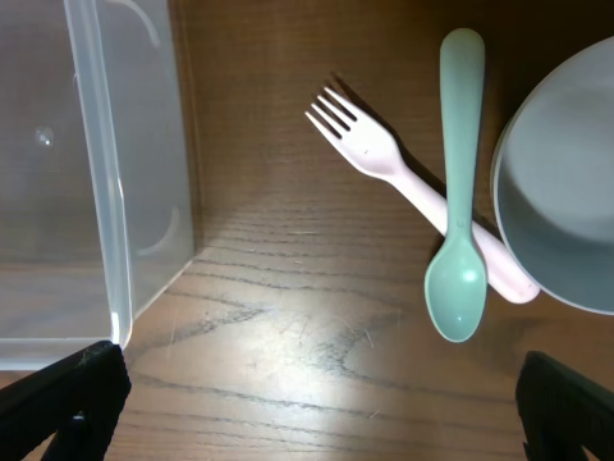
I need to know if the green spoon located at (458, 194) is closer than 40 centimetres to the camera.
yes

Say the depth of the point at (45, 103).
24 centimetres

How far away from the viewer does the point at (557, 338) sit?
24 centimetres

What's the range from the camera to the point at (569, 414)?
7 centimetres

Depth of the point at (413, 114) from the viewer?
22 centimetres

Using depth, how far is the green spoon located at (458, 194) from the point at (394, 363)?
11 centimetres

